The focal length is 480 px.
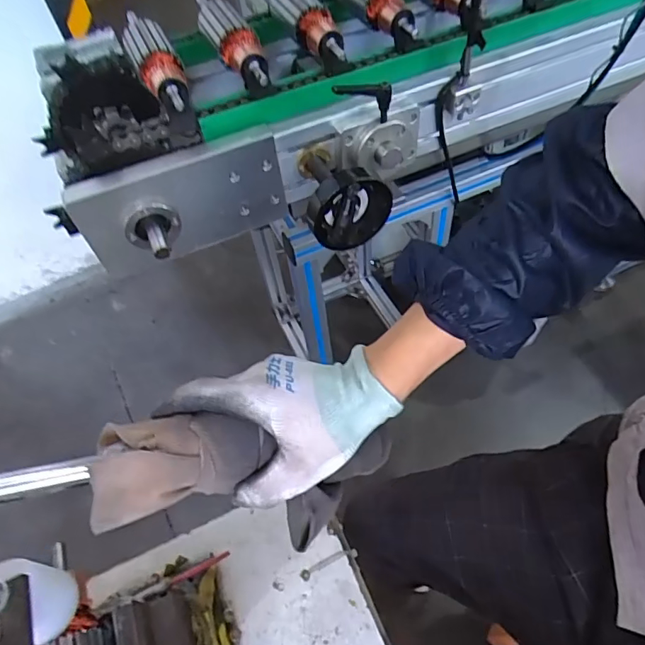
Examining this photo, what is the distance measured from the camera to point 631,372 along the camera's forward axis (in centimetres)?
140.5

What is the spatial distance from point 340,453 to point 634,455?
0.921 ft

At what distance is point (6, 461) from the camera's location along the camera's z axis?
131.2cm

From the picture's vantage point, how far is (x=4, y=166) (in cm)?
138.6

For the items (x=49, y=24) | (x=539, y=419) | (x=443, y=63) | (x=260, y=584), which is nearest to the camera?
(x=260, y=584)

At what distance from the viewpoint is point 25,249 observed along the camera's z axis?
5.054 ft

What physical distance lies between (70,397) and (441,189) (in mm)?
1191

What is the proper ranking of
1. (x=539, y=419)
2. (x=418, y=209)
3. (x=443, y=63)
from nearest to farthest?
1. (x=443, y=63)
2. (x=418, y=209)
3. (x=539, y=419)

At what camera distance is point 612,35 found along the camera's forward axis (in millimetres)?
658

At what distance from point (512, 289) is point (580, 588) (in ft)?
1.121

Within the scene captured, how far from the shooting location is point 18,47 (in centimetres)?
117.2

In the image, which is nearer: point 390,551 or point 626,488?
point 626,488

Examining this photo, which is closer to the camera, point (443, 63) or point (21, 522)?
point (443, 63)

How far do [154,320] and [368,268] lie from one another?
26.99 inches

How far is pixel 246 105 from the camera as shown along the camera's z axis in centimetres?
52.7

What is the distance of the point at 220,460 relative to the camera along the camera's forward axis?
324 millimetres

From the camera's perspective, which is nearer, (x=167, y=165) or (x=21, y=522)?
(x=167, y=165)

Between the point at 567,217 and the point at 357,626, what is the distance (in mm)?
416

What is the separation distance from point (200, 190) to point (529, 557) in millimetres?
538

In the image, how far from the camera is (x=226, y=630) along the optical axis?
1.540ft

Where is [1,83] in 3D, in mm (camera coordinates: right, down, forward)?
(-816, -609, 1232)

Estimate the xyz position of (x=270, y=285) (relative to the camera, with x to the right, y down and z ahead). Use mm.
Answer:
(-131, -95, 1228)

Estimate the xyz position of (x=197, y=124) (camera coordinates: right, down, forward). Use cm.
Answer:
(-13.5, -21.4, 51.7)
